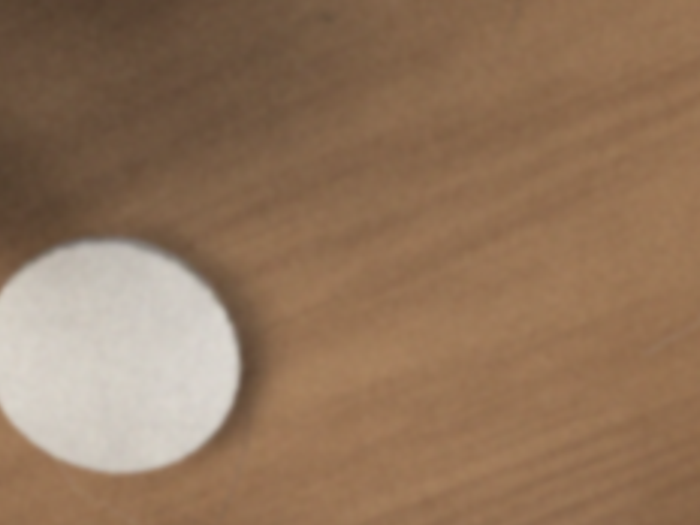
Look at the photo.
The coin at 113,354 appears at a camera distance of 3.6 inches.
The photo places pixel 28,363 at a depth of 3.6 inches.
The camera sees pixel 300,375 at a depth of 3.7 inches.
Pixel 279,348 lies at roughly 3.7 inches from the camera.
Pixel 245,113 sits 3.4 inches from the camera.
The photo places pixel 182,288 at a depth of 3.5 inches.
Between pixel 28,363 and pixel 182,288, the distance is 0.6 inches.
The estimated depth of pixel 499,463 from the camera is 3.9 inches.
